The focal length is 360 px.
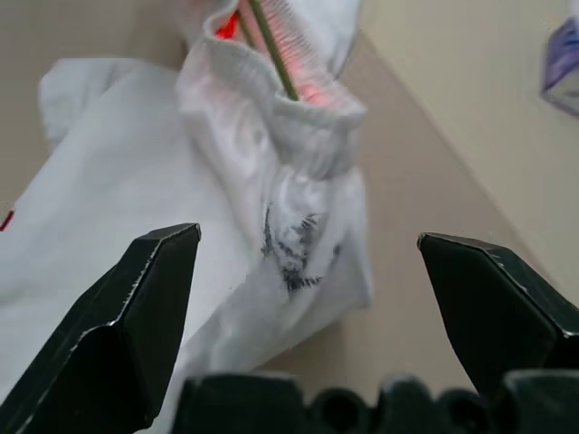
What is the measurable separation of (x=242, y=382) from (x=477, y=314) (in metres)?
0.051

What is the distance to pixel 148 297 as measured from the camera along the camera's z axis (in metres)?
0.065

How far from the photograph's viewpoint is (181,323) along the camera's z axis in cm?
8.4

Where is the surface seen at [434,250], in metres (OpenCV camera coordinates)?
(0.039, 0.009, 0.093)

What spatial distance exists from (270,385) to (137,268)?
3.3 cm

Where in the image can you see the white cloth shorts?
(204,194)

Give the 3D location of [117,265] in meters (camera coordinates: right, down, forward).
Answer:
(-0.032, 0.010, 0.069)

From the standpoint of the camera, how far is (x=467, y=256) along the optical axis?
7.9 cm

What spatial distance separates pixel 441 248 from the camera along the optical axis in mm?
90

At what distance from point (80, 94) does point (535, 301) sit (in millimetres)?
318

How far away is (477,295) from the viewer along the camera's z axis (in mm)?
75

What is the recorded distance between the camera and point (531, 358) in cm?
6.1

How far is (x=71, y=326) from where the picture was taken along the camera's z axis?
5.7cm

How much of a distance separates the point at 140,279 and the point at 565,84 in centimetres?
54.0

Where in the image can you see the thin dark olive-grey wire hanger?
(271, 49)

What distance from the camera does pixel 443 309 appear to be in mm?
89
